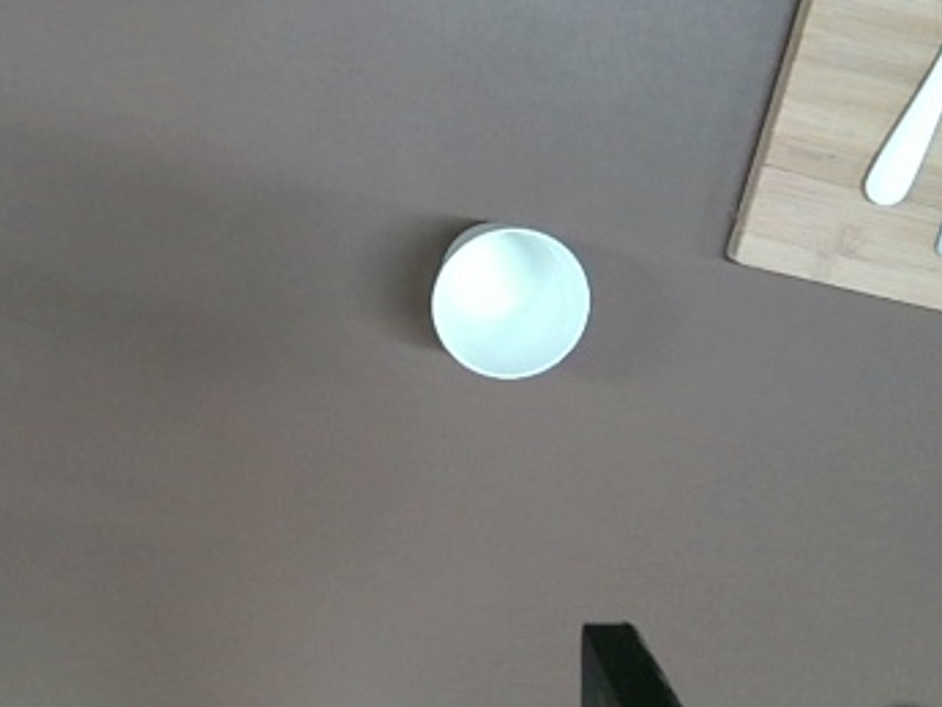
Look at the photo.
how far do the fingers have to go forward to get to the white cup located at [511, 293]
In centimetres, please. 43.0 centimeters
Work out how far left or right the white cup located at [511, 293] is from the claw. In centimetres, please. right 11.2 centimeters
